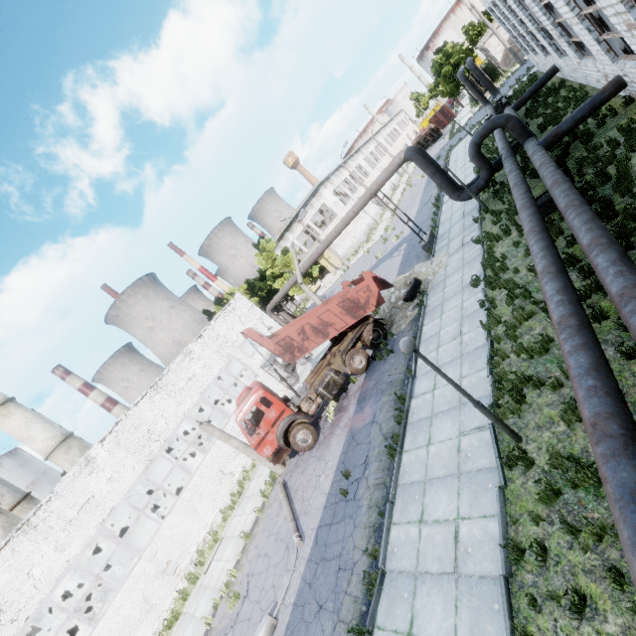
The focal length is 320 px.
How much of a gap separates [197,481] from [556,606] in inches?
708

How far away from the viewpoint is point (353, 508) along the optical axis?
9.65 m

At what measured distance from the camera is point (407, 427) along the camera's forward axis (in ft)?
33.1

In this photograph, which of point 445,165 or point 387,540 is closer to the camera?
point 387,540

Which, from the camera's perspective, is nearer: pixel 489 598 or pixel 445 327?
pixel 489 598

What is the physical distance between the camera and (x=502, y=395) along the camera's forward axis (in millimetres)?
7742

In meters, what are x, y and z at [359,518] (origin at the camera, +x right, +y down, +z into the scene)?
(1.19, 5.77, 9.16)

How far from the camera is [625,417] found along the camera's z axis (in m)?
4.45

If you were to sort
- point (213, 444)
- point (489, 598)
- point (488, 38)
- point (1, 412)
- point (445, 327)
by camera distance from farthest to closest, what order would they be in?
point (488, 38) → point (1, 412) → point (213, 444) → point (445, 327) → point (489, 598)

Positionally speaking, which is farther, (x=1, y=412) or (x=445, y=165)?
(x=1, y=412)

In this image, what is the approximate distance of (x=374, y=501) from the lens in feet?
29.9

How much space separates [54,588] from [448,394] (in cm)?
1807

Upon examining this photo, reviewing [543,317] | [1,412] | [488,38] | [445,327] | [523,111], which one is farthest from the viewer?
[488,38]

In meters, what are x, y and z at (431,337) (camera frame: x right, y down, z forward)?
(4.52, 0.77, 12.62)

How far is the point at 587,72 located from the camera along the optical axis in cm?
1498

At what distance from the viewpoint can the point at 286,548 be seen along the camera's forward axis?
11086mm

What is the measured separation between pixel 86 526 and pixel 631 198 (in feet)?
79.6

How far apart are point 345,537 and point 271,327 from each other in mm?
19358

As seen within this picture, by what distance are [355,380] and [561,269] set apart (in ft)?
32.4

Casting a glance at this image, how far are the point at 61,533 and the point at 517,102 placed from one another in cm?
3600

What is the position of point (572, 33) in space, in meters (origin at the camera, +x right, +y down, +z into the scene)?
(11.65, -13.01, 14.53)

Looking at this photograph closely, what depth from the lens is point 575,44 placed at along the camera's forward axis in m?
14.2

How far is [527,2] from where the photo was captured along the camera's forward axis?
1481cm
